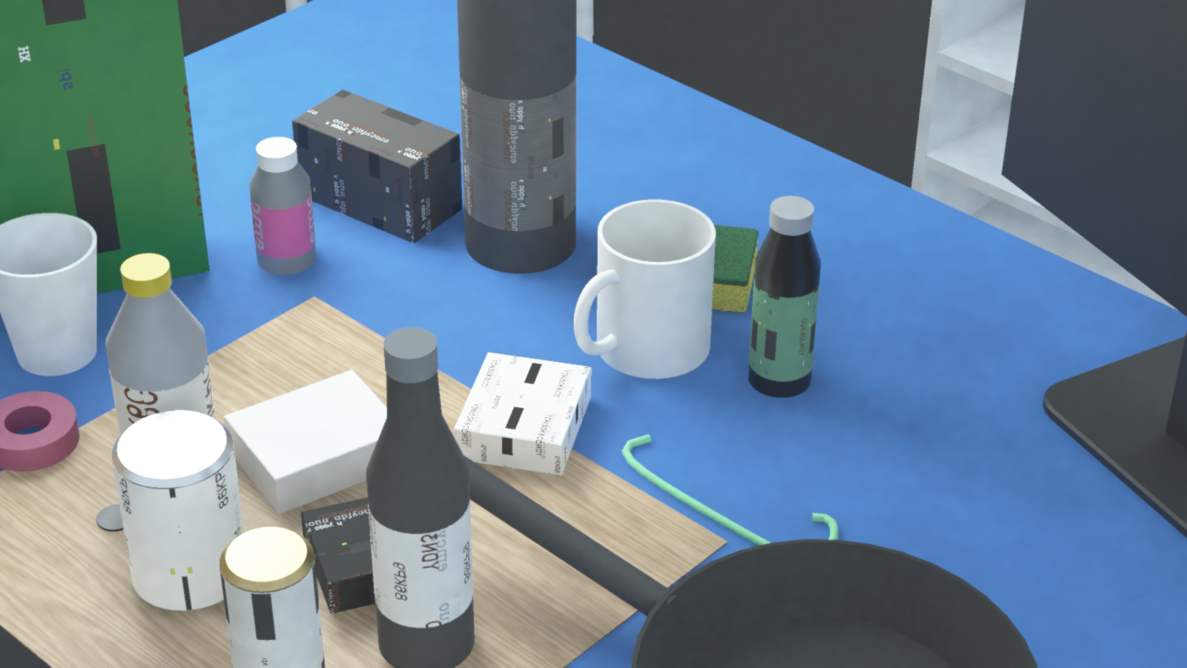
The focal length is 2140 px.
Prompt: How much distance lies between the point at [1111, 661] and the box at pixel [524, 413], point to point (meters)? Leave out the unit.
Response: 0.42

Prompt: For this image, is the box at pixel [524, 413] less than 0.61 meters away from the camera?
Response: No

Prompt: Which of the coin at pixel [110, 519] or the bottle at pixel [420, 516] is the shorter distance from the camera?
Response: bottle

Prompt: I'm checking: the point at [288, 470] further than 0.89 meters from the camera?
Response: Yes

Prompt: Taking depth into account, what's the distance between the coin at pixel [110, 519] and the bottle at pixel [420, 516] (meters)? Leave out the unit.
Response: 0.29

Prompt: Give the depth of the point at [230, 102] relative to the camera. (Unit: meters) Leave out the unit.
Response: 1.87

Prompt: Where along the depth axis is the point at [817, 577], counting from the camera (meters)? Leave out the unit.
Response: 1.35

